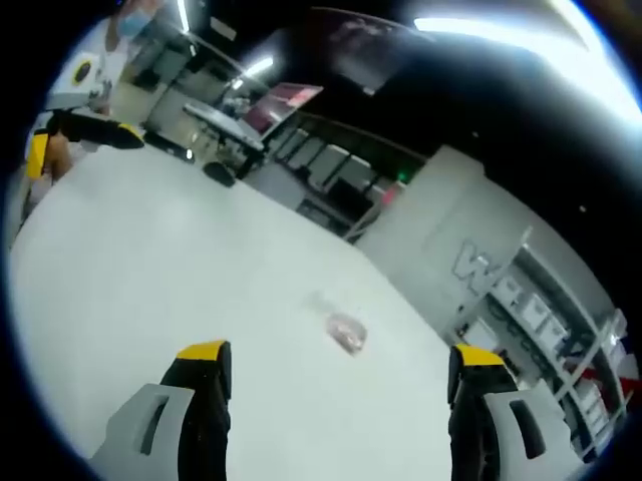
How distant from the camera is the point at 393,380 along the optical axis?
311 mm

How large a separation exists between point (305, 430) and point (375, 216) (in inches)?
131.11

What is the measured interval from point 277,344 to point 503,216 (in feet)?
11.289

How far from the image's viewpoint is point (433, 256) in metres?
2.881

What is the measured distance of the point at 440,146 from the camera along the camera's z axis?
10.162 feet

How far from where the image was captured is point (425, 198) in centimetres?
304.2

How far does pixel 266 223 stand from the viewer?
0.502m

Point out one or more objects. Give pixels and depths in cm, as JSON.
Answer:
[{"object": "bag", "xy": [344, 332], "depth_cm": 31.5}]

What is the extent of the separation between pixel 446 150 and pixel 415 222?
1.459 metres

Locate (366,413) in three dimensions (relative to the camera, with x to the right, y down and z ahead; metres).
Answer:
(0.040, 0.204, 0.204)

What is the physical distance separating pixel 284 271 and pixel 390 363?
0.884 ft

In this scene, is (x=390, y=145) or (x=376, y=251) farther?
(x=390, y=145)

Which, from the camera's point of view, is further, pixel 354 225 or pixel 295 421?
pixel 354 225

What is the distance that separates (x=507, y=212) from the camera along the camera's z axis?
94.13 inches

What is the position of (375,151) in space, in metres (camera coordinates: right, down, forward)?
(0.856, -2.019, 4.032)

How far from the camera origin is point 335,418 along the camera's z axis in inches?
6.78

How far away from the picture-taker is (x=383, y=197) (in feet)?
10.457

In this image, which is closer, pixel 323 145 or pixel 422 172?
pixel 422 172
